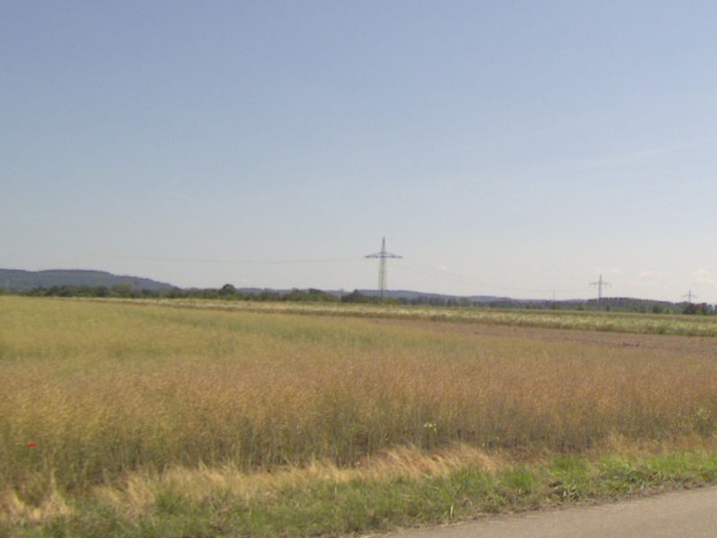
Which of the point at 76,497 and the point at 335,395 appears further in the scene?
the point at 335,395

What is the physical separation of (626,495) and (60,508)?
18.6ft

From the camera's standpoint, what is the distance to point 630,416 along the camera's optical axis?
1311cm

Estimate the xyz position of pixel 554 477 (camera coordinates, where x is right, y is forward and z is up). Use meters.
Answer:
(2.15, 10.29, -2.19)

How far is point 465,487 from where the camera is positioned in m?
9.50

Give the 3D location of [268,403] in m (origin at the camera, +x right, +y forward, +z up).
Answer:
(-0.90, 10.02, -1.33)

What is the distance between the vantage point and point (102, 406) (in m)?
9.58

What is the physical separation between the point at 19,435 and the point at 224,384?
322 centimetres

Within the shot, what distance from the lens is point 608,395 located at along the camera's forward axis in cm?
1318

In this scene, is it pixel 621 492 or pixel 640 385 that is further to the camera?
pixel 640 385

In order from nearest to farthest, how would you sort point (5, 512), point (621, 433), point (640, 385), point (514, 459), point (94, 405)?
point (5, 512) < point (94, 405) < point (514, 459) < point (621, 433) < point (640, 385)

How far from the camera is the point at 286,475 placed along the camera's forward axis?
32.2 ft

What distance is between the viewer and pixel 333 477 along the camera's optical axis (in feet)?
32.2

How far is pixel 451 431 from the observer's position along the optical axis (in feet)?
38.2

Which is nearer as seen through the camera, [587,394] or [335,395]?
[335,395]

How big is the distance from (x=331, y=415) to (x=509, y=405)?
7.98ft

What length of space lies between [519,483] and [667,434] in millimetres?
4638

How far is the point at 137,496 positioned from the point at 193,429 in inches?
34.1

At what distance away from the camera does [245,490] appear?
9310 mm

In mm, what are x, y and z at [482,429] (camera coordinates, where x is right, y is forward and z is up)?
(1571, 11980, -1934)

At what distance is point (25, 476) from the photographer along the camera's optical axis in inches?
370

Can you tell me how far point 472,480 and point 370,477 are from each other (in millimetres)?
1067

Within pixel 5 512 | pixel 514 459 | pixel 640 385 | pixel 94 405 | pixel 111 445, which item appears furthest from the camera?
pixel 640 385
